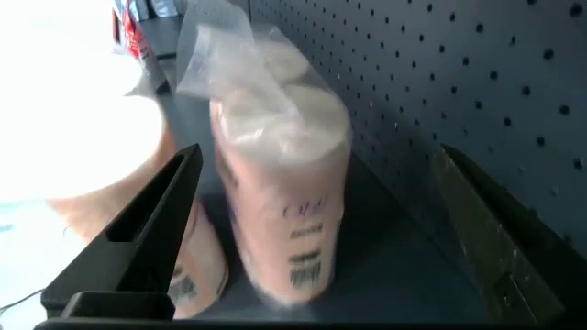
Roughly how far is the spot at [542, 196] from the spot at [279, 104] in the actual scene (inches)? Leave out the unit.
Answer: 7.3
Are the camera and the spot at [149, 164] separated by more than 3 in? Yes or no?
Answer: Yes
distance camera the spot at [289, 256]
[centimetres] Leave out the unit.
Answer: 21.7
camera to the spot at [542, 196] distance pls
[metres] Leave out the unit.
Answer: 0.202
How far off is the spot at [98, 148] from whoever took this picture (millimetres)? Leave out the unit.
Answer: 160
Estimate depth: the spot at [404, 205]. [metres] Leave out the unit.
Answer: 0.338
